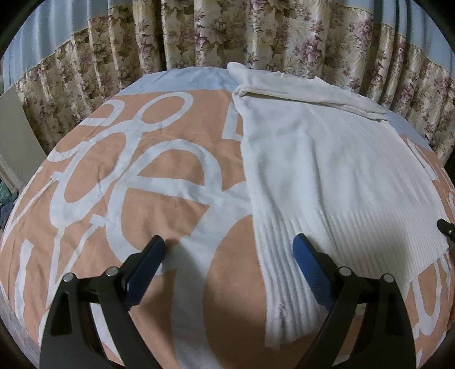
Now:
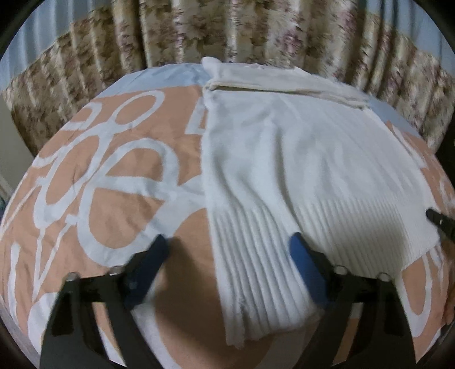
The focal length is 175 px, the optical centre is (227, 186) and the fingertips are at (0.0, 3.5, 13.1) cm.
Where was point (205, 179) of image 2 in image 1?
[250, 186]
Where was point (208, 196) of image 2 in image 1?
[254, 203]
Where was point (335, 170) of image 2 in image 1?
[364, 182]
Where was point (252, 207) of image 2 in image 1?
[293, 215]
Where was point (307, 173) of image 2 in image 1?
[341, 184]
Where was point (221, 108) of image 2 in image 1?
[256, 115]
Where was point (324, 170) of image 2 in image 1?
[355, 181]
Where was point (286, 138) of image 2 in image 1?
[319, 149]
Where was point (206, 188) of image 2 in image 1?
[251, 194]
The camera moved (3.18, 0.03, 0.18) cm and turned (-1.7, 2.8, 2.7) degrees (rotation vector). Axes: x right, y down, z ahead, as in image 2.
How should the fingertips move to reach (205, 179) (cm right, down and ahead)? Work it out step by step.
In image 1: (250, 186)
Lens distortion: small
Without the rotation = (250, 186) rotated by (1.7, -2.8, -2.7) degrees = (241, 180)
Parallax in x = 241 - 205 = 36 px
Pixels from centre = 241 - 227 = 14 px
Depth = (focal length · move right - pixels from centre · move ahead) / parallax = (175 · 3.18 - 14 · 0.18) / 36 = (556.5 - 2.52) / 36 = 553.98 / 36 = 15.4 cm
Right of the camera = (x - centre x) · depth / focal length = (205 - 227) · 15.4 / 175 = -1.9 cm
Down from the camera = (y - centre y) · depth / focal length = (179 - 186) · 15.4 / 175 = -0.6 cm
Offset = (right, down, depth) - fingertips = (-1.9, -0.6, 15.4) - (0.0, 3.5, 13.1) = (-1.9, -4.1, 2.3) cm
Would the fingertips close on that exact spot? no
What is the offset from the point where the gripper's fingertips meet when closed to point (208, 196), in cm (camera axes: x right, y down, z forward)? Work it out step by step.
In image 1: (254, 203)
Lens distortion: small
Without the rotation = (254, 203) rotated by (1.7, -2.8, -2.7) degrees = (246, 197)
Parallax in x = 246 - 208 = 38 px
Pixels from centre = 246 - 227 = 19 px
Depth = (focal length · move right - pixels from centre · move ahead) / parallax = (175 · 3.18 - 19 · 0.18) / 38 = (556.5 - 3.42) / 38 = 553.08 / 38 = 14.6 cm
Right of the camera = (x - centre x) · depth / focal length = (208 - 227) · 14.6 / 175 = -1.6 cm
Down from the camera = (y - centre y) · depth / focal length = (196 - 186) · 14.6 / 175 = 0.8 cm
Offset = (right, down, depth) - fingertips = (-1.6, 0.8, 14.6) - (0.0, 3.5, 13.1) = (-1.6, -2.7, 1.5) cm
Would the fingertips close on that exact spot? no
